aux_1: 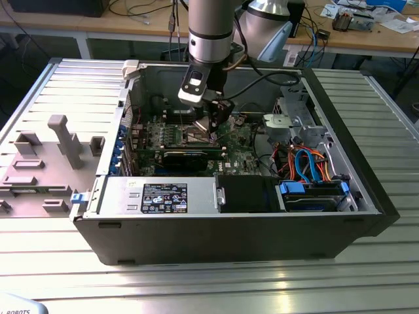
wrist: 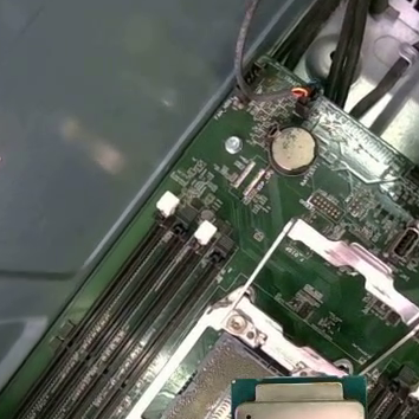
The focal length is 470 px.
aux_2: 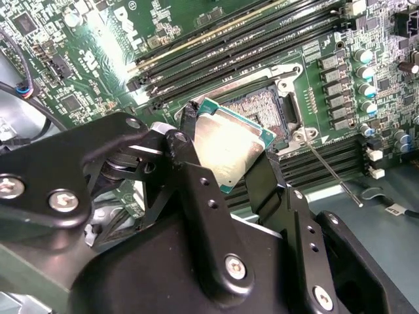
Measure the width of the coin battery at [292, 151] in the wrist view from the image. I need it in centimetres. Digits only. 2.2
